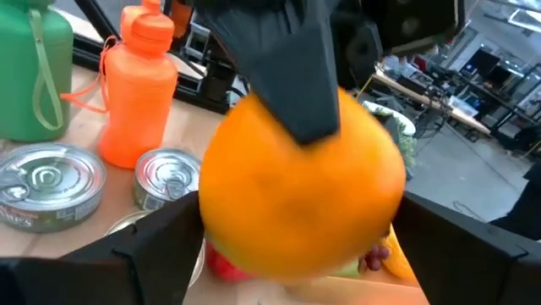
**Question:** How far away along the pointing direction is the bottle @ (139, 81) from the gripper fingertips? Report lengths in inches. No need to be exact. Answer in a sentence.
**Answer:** The approach depth from the fingertips to the bottle @ (139, 81) is about 7 inches.

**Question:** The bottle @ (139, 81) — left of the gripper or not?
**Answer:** yes

